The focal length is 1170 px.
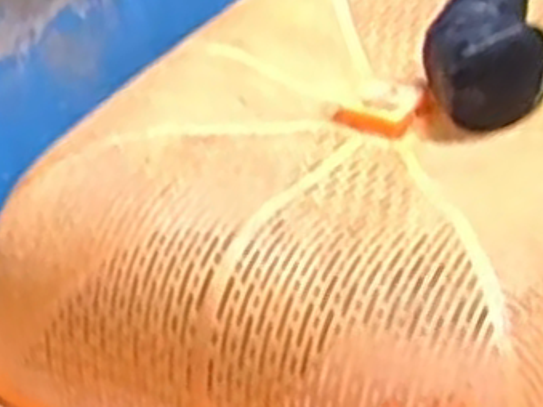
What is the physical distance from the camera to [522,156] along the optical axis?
61.4cm

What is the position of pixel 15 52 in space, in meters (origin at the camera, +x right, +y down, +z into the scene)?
(-0.185, -0.109, 0.847)

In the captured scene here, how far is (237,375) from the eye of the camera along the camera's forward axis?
0.525 meters

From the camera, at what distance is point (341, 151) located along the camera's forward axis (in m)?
0.627

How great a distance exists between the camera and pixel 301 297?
0.514 meters

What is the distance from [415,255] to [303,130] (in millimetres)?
137

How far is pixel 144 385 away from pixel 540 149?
0.237 metres

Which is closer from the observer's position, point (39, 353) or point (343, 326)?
point (343, 326)

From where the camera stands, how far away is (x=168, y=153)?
590 mm

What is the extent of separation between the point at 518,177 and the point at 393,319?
0.130 m

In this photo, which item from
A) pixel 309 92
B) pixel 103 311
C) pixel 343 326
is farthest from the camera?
pixel 309 92

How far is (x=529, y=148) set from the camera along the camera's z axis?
622 mm

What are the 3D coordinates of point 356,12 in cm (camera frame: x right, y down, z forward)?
(5.3, -11.9, 75.4)

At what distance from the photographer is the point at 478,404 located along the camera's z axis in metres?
0.490

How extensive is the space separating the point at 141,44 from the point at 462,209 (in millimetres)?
430

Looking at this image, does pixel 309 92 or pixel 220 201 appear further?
pixel 309 92

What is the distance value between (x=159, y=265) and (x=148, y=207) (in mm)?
32

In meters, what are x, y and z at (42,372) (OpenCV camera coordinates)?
(-0.117, 0.087, 0.590)

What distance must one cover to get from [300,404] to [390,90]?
0.218 m

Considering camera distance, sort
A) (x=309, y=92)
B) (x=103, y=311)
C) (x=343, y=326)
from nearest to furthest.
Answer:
1. (x=343, y=326)
2. (x=103, y=311)
3. (x=309, y=92)

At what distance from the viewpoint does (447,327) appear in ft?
1.635

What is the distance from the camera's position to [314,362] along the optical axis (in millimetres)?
507
